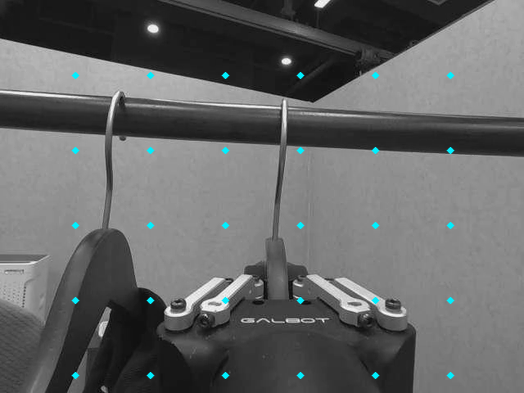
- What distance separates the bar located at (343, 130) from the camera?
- 20 centimeters
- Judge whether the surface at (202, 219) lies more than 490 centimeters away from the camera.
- no
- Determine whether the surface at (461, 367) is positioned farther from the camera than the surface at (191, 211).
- no
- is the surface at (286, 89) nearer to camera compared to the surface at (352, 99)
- no
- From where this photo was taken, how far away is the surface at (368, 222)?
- 177 centimeters
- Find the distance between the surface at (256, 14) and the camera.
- 366 centimeters
